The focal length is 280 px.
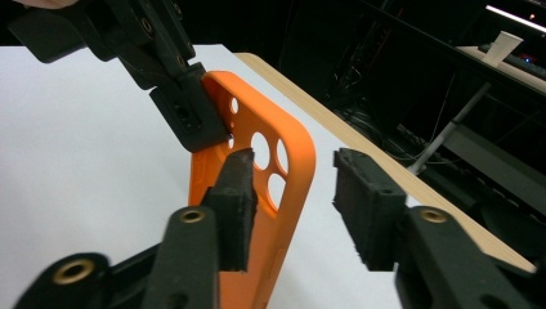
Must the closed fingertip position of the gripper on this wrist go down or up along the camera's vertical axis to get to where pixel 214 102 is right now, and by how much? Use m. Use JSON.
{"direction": "up", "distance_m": 0.032}

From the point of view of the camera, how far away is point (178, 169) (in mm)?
304

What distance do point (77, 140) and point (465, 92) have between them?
5.744ft

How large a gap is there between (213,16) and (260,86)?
108.5 cm

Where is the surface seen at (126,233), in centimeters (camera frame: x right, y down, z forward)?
(-12.3, 6.7, 23.5)

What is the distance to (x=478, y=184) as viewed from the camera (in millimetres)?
1786

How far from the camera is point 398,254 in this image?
72 mm

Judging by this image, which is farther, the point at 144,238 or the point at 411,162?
the point at 411,162

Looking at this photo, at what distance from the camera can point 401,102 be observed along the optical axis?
5.339 feet

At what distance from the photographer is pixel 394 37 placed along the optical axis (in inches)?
68.87

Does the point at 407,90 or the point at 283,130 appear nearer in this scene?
the point at 283,130

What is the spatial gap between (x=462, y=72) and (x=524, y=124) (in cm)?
38.1

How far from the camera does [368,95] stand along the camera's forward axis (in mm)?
1961

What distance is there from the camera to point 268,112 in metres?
0.11

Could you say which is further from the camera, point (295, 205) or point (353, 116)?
point (353, 116)

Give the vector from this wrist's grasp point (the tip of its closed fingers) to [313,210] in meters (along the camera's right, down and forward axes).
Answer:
(0.038, 0.058, 0.208)

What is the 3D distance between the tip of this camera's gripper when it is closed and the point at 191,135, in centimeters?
5.6

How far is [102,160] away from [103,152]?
0.01m

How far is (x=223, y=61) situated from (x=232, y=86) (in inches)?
17.45

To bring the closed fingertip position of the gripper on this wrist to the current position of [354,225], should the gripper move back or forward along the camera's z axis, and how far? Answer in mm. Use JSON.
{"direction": "back", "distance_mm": 28}

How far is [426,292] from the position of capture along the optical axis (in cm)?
6.3

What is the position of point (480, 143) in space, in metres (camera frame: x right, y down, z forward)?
(1.049, -0.052, 1.396)

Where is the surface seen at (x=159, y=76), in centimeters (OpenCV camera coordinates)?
(-4.6, -3.2, 11.4)

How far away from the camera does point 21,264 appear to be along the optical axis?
196mm

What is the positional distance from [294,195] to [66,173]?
25.7 cm

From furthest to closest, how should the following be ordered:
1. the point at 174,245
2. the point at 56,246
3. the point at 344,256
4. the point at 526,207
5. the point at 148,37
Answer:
1. the point at 526,207
2. the point at 344,256
3. the point at 56,246
4. the point at 148,37
5. the point at 174,245

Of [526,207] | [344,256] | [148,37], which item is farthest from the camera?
[526,207]
